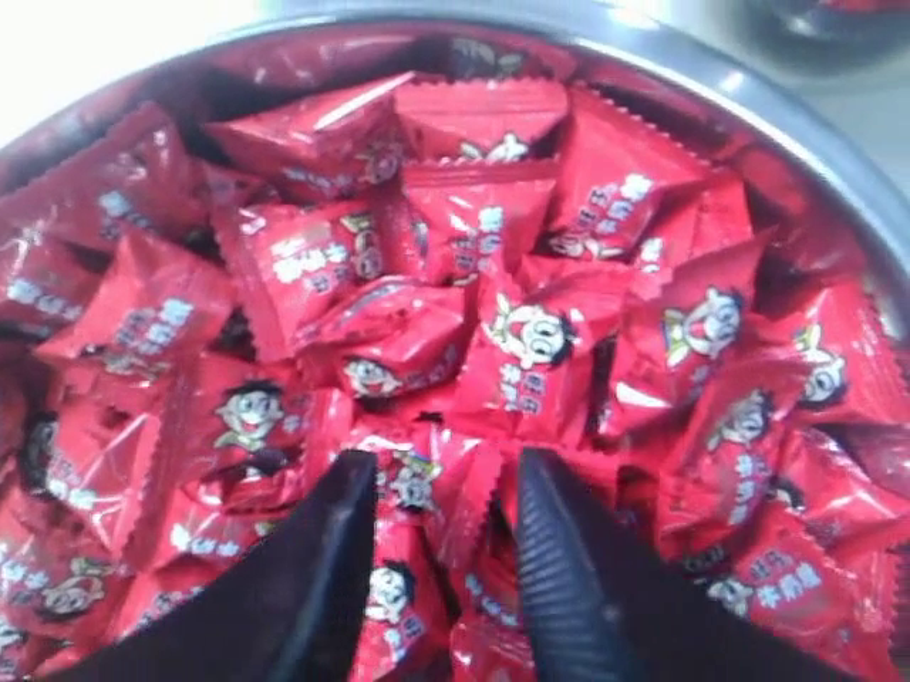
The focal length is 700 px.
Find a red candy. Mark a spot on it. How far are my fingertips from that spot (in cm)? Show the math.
Where the fingertips would meet: pixel (449, 496), depth ≈ 12.0 cm
Red candy: pixel (472, 120), depth ≈ 12.3 cm
Ahead = object depth − fingertip depth = 12.3 − 12.0 = 0.3 cm
Right of the fingertips ≈ 0.4 cm
Down from the fingertips ≈ -6.5 cm
Distance = √(ahead² + right² + down²) = √(0.3² + 0.4² + (-6.5)²) = 6.5 cm
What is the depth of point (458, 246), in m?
0.131
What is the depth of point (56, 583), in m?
0.137
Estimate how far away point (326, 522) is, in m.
0.090
